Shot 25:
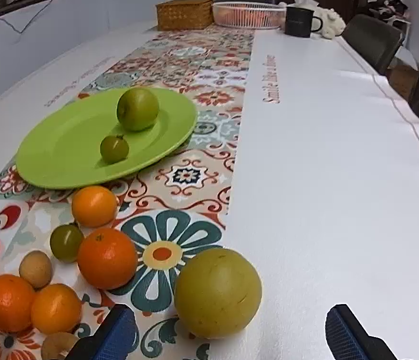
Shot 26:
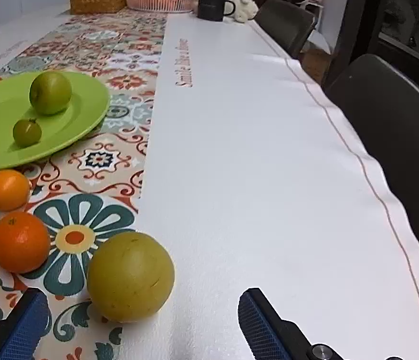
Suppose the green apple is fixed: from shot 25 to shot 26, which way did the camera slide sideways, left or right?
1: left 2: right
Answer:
2
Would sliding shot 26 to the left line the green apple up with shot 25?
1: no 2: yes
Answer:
1
